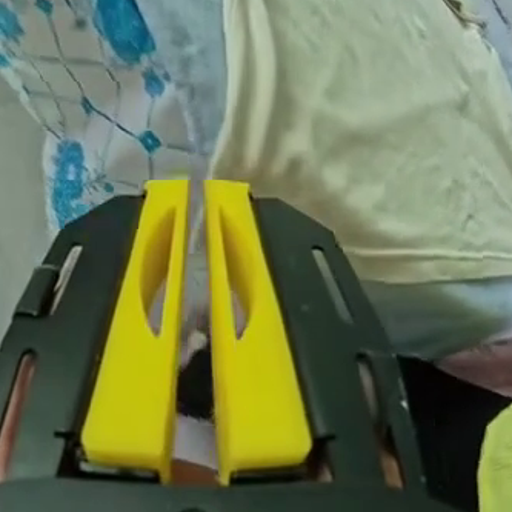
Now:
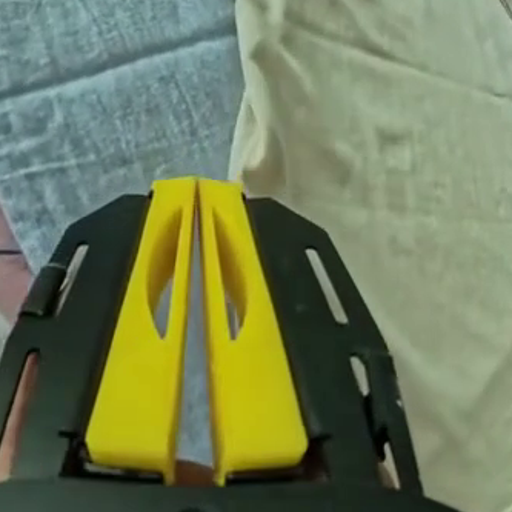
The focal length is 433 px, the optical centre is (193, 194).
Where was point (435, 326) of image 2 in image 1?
[351, 53]
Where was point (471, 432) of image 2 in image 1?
[401, 149]
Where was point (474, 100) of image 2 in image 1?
out of view
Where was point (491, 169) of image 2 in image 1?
[387, 5]
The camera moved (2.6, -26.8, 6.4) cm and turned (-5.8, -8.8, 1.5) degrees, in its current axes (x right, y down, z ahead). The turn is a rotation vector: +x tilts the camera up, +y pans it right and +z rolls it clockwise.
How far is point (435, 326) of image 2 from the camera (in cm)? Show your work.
Same point in image 1: (351, 53)
Lens distortion: too large to triangulate
Estimated depth ~ 27.5 cm
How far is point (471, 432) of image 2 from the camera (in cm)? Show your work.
Same point in image 1: (401, 149)
Lens distortion: too large to triangulate
Estimated depth ~ 26.7 cm
